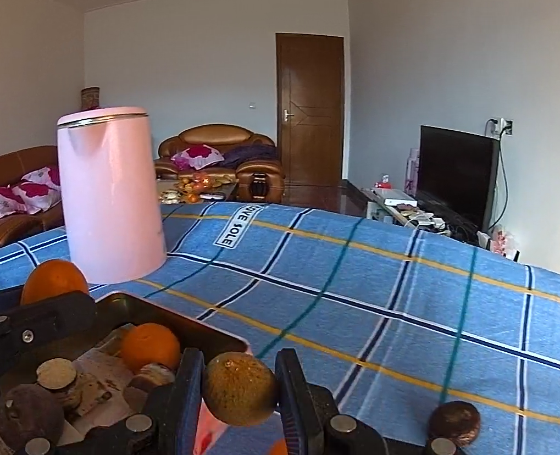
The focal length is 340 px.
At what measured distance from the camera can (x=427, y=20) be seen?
1958 mm

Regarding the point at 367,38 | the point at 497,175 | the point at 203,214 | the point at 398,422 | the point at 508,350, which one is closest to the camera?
the point at 398,422

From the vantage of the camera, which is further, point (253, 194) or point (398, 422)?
point (253, 194)

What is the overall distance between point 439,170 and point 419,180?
0.924ft

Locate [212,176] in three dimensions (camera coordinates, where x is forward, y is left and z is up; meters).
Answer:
(3.033, 0.603, 0.477)

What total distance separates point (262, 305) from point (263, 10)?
445.5 cm

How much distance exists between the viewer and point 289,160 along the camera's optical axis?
4.41 meters

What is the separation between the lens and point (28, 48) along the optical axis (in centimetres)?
254.9

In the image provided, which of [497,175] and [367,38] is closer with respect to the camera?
[497,175]

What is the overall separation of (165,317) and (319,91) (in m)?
4.38

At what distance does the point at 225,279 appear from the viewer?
0.39 meters

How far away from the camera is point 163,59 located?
3.78 meters

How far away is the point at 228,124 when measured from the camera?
13.559ft

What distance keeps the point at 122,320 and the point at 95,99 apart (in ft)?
14.91

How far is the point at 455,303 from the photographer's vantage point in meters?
0.32

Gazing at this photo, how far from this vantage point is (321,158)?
4.46m

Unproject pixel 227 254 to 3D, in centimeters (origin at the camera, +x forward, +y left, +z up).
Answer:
(43.6, 6.8, -3.5)

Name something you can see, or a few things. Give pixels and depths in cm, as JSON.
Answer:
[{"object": "dark round fruit", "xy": [454, 423], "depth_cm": 17.6}, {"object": "brownish-green fruit", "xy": [239, 389], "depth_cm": 9.6}, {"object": "brown door", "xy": [309, 107], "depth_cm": 423.1}]
